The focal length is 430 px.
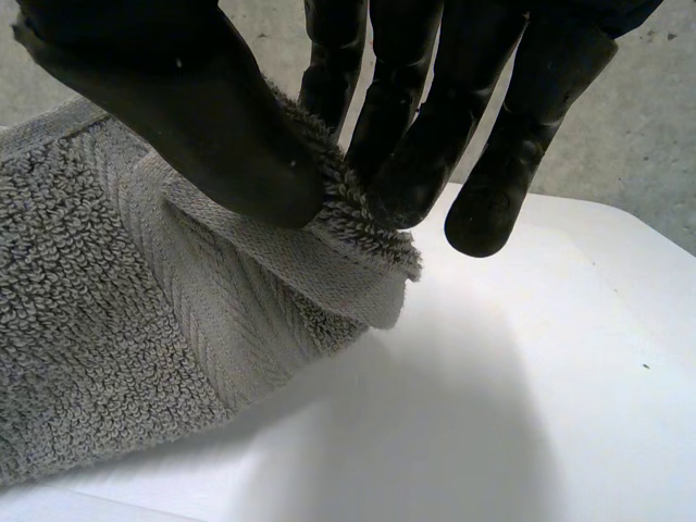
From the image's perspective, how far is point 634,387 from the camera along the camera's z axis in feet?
0.695

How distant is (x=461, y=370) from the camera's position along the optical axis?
0.214 metres

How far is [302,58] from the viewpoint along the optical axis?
579 mm

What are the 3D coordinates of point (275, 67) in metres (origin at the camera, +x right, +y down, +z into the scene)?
(-0.095, -0.262, 0.591)

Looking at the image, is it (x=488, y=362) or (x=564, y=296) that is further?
(x=564, y=296)

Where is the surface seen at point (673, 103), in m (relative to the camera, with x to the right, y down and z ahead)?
(0.412, -0.192, 0.530)

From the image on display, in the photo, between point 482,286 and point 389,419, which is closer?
point 389,419

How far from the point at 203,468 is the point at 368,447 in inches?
2.39

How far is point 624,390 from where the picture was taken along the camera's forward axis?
0.209 metres

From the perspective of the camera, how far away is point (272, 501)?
0.466ft

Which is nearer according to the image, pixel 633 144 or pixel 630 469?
pixel 630 469

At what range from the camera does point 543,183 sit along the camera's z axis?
1.950 ft

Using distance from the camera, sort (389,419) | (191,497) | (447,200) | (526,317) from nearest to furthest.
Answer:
(191,497) < (389,419) < (526,317) < (447,200)

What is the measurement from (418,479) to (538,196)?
0.528 meters

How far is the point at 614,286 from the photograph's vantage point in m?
0.321

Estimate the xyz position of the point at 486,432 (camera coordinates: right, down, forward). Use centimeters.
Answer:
(5.9, 7.3, 17.8)

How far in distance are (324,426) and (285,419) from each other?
16mm

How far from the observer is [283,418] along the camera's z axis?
0.576 ft

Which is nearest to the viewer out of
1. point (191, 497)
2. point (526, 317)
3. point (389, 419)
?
point (191, 497)

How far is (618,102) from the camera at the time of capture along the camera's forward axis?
21.23 inches

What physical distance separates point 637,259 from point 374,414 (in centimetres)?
33.1

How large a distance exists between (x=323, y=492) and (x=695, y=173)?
2.140ft

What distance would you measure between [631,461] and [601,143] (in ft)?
1.668
